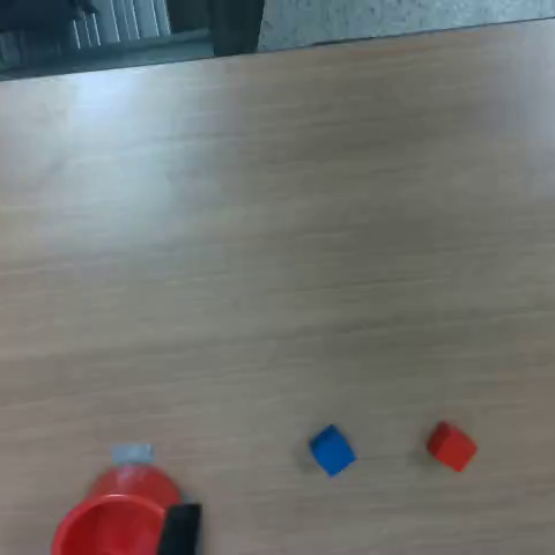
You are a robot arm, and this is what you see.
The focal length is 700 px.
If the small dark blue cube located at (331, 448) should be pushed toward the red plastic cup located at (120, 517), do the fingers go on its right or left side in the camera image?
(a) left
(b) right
b
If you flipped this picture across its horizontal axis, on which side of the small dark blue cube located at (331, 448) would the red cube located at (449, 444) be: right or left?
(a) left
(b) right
b
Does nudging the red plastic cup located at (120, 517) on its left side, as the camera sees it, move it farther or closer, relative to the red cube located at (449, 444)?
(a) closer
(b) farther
a
